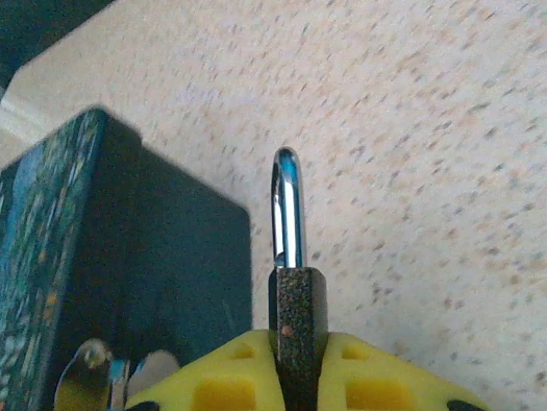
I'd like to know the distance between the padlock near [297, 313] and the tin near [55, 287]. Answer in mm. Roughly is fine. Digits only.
59

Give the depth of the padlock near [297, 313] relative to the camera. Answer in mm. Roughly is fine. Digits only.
79

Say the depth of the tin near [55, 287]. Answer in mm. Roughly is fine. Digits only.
98

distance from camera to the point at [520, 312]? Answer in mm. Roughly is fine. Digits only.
102

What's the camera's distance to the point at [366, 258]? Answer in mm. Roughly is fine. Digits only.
136

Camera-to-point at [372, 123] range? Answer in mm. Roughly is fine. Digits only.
159

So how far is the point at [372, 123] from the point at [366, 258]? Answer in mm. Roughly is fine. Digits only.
55

